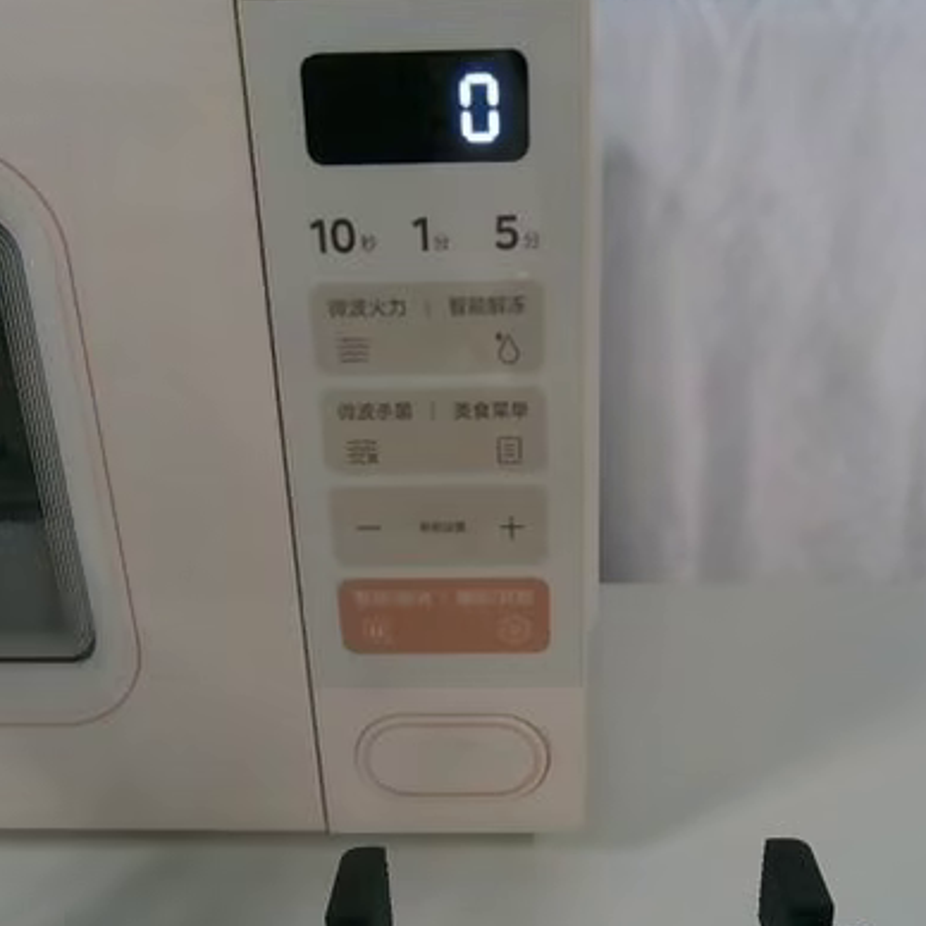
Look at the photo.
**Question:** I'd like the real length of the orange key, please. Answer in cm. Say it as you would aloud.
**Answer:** six centimetres

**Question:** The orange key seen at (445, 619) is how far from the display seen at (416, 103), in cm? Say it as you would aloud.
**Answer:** thirteen centimetres

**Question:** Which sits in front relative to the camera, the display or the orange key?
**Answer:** the display

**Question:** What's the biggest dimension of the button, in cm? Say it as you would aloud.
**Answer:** six centimetres

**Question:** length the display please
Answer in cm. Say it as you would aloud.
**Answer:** five centimetres

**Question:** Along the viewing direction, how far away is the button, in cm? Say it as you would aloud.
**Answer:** twenty-eight centimetres

